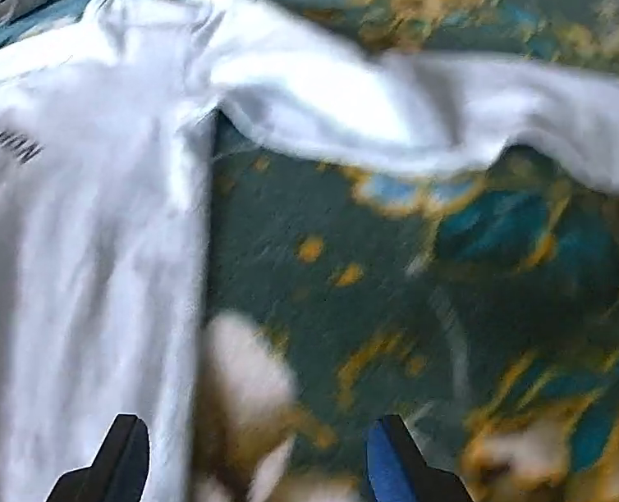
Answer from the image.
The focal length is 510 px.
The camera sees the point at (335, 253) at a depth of 8 inches.
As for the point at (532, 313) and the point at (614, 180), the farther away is the point at (614, 180).
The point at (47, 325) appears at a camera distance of 7 inches.
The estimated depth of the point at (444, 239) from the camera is 8 inches.
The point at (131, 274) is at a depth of 8 inches.
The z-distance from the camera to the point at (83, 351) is 7 inches.
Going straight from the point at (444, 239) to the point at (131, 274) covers 5 inches.
